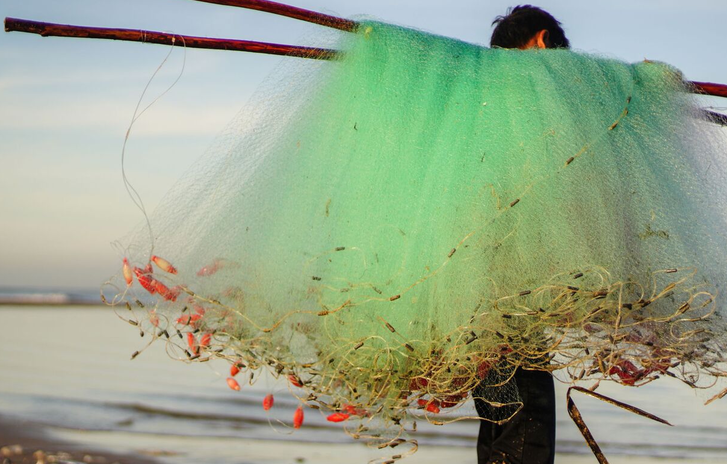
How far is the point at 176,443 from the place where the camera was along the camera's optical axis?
7775 millimetres

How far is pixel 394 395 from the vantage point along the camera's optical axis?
2621 millimetres

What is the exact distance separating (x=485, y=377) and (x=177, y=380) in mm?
10589

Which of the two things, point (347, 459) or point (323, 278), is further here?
point (347, 459)

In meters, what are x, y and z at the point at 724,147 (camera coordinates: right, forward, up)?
(1.25, 3.04, 0.29)

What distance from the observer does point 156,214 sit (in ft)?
9.16

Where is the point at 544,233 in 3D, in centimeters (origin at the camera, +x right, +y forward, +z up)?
(53, 255, 0)

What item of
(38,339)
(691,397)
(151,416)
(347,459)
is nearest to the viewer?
(347,459)

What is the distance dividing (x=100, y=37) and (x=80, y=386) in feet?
32.3

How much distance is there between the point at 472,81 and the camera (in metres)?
2.77

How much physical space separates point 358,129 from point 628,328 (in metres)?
1.02

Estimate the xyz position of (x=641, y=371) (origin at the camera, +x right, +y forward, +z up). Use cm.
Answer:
(87, 271, -44)

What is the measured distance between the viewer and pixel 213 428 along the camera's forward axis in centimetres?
874

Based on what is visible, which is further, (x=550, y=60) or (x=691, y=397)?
(x=691, y=397)

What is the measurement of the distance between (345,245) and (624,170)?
0.90 metres

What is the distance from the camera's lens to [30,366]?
13604mm

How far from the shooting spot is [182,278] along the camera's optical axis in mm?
2706

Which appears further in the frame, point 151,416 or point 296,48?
point 151,416

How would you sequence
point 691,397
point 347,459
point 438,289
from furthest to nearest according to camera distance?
point 691,397, point 347,459, point 438,289

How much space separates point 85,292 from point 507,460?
5404cm

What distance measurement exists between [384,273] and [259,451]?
5.33 m

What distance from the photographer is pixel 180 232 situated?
110 inches

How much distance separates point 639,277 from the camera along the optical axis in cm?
263
